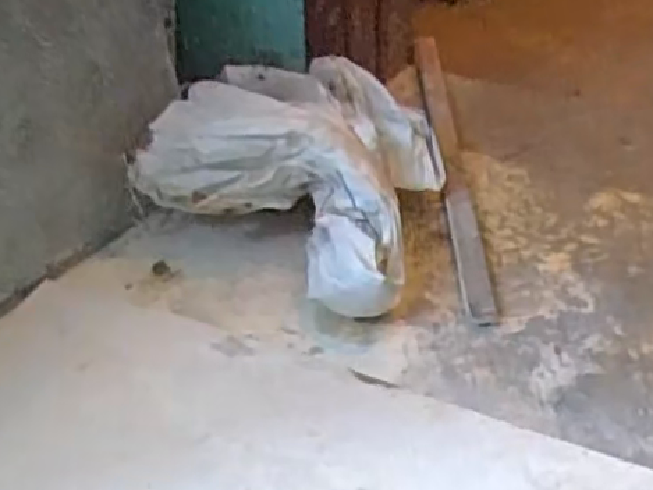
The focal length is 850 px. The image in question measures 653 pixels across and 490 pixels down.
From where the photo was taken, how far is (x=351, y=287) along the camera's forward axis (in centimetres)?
74.9

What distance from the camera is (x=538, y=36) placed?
1.47m

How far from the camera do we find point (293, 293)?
2.738 ft

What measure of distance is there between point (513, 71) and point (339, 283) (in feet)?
2.75

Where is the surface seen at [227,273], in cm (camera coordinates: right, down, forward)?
(-9.9, 2.9, 85.1)

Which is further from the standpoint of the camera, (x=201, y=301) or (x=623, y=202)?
(x=623, y=202)

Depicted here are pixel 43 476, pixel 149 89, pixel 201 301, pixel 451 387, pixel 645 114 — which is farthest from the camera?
pixel 645 114

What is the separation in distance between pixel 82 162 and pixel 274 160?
19.4 centimetres

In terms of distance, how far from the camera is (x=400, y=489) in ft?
2.06

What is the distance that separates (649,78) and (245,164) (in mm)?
859

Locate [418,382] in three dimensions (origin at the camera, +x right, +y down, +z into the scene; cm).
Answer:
(7.9, 11.8, 73.1)

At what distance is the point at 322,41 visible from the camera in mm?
1275

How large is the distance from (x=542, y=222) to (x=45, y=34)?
0.53 meters

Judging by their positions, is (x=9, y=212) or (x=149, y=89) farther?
(x=149, y=89)

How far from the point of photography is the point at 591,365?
742mm

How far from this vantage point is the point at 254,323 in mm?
793

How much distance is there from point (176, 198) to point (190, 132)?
0.07 meters

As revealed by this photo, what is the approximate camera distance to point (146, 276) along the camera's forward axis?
838mm

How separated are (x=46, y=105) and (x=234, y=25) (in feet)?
1.27

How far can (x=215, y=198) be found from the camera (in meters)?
0.81

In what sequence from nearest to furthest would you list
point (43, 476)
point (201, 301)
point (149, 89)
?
point (43, 476)
point (201, 301)
point (149, 89)

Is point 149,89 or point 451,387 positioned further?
point 149,89

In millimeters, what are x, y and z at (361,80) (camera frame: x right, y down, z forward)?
(38, -179, 920)
